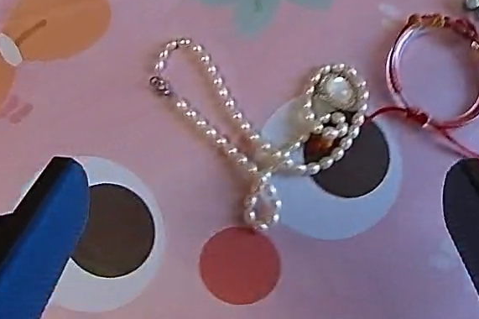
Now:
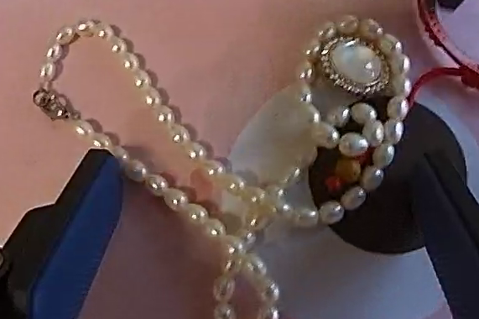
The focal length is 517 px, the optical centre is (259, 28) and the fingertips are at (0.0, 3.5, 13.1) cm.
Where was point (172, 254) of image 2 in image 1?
[224, 179]
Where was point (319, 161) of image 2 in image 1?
[310, 140]
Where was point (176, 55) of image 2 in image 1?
[236, 69]
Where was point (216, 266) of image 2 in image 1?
[248, 188]
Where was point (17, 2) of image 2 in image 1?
[136, 17]
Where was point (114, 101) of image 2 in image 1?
[198, 90]
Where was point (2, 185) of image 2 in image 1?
[124, 130]
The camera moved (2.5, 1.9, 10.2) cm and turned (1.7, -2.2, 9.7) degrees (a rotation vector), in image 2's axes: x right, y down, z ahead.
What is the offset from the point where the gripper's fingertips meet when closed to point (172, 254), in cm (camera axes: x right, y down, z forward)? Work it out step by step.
Match in image 1: (224, 179)
Lens distortion: significant, but it mostly cancels in the depth
With the camera's turn undone = (224, 179) rotated by (-1.7, 2.2, -9.7) degrees = (271, 198)
Parallax in x = 271 - 172 = 99 px
Pixels from centre = 271 - 259 = 12 px
Depth = (focal length * move right - pixels from centre * move ahead) / parallax = (517 * 2.5 - 12 * 10.2) / 99 = (1292.5 - 122.4) / 99 = 1170.1 / 99 = 11.8 cm
Right of the camera ~ -2.2 cm
Down from the camera ~ 5.6 cm
From the fingertips = (right, down, depth) - fingertips = (-2.2, 5.6, 11.8) - (0.0, 3.5, 13.1) = (-2.2, 2.1, -1.3) cm
If I closed now, would that point be between the fingertips? maybe
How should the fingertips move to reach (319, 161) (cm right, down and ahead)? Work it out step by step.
Match in image 1: (310, 140)
Lens distortion: small
With the camera's turn undone = (310, 140) rotated by (-1.7, 2.2, -9.7) degrees = (350, 145)
Parallax in x = 350 - 319 = 31 px
Pixels from centre = 350 - 259 = 91 px
Depth = (focal length * move right - pixels from centre * move ahead) / parallax = (517 * 2.5 - 91 * 10.2) / 31 = (1292.5 - 928.2) / 31 = 364.3 / 31 = 11.8 cm
Right of the camera = (x - centre x) * depth / focal length = (319 - 259) * 11.8 / 517 = 1.4 cm
Down from the camera = (y - centre y) * depth / focal length = (161 - 28) * 11.8 / 517 = 3.0 cm
From the fingertips = (right, down, depth) - fingertips = (1.4, 3.0, 11.8) - (0.0, 3.5, 13.1) = (1.4, -0.5, -1.3) cm
If I closed now, would that point be between the fingertips? yes
